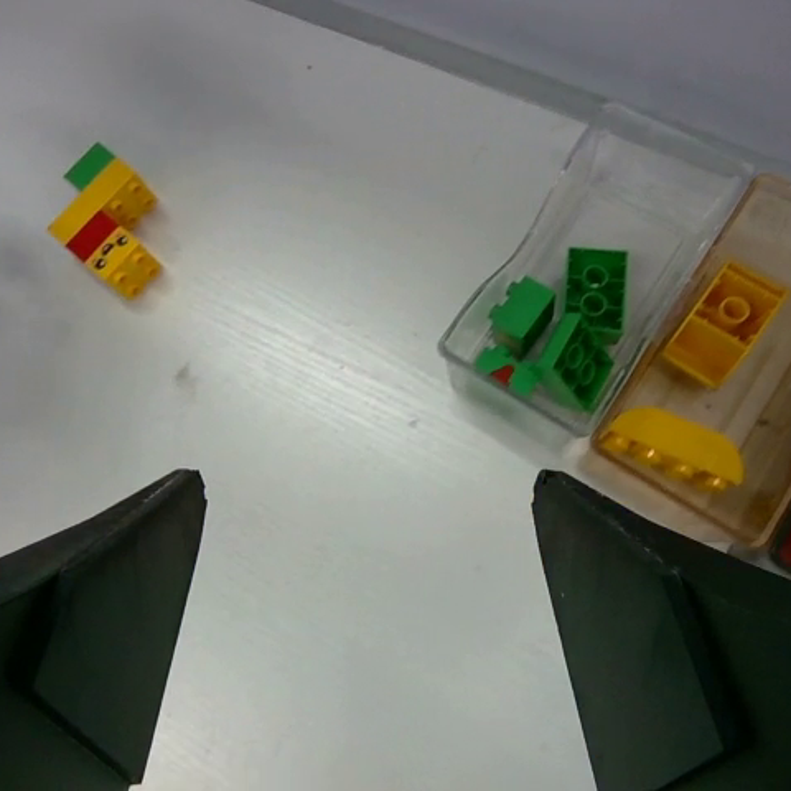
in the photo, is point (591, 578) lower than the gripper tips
Yes.

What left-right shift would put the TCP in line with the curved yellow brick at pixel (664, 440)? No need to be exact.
Right: 14 centimetres.

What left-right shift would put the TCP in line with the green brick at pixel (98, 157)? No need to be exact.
Left: 17 centimetres.

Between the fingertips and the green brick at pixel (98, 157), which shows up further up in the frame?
The green brick at pixel (98, 157).

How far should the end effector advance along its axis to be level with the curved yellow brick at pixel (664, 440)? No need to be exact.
10 centimetres.

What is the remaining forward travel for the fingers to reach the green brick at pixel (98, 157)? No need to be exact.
29 centimetres.

